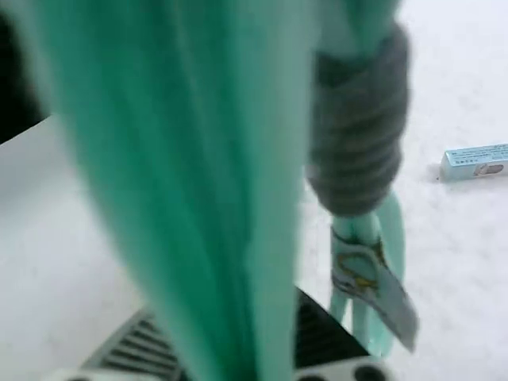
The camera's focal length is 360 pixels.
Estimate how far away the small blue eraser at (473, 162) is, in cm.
25.2
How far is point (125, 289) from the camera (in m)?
0.259
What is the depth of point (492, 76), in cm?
30.5
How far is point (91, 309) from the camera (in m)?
0.256
